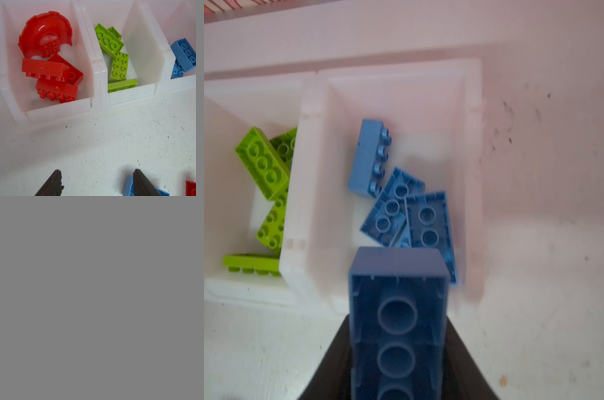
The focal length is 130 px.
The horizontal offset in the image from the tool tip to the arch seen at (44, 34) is 8cm left.
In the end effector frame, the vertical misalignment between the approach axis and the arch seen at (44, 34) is 9cm up.
